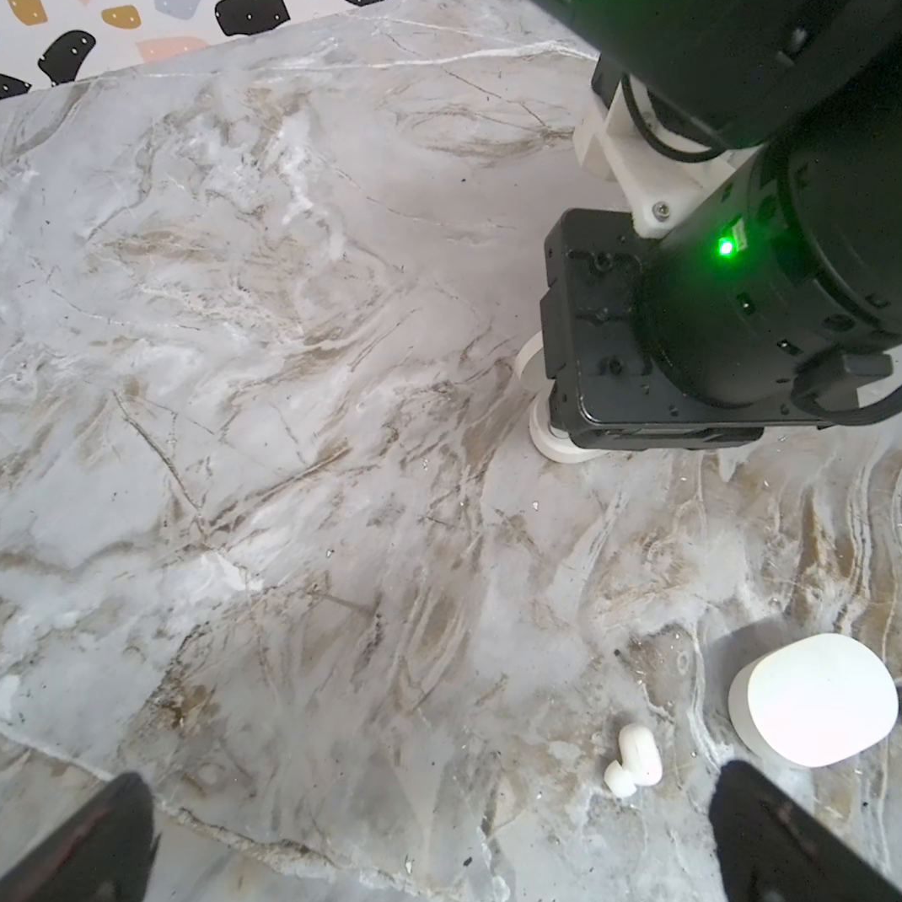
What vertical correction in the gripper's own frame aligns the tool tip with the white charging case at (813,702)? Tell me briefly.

Move the gripper 3.2 inches down.

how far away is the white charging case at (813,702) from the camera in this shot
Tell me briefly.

Its depth is about 8.6 inches.

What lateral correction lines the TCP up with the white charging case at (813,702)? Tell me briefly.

It comes to 5.9 inches to the right.

